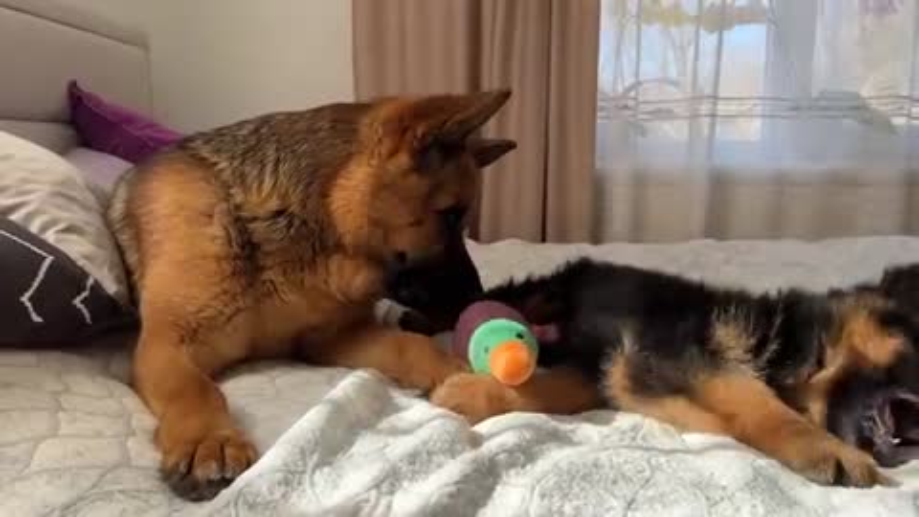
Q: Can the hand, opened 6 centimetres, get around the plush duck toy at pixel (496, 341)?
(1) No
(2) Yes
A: (1)
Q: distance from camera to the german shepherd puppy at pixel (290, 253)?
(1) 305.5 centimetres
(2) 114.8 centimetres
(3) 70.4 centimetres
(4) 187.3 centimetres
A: (4)
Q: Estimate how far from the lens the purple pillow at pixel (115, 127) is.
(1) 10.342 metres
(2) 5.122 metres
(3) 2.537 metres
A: (3)
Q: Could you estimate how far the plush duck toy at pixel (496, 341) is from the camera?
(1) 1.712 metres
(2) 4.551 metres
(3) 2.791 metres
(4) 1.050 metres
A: (1)
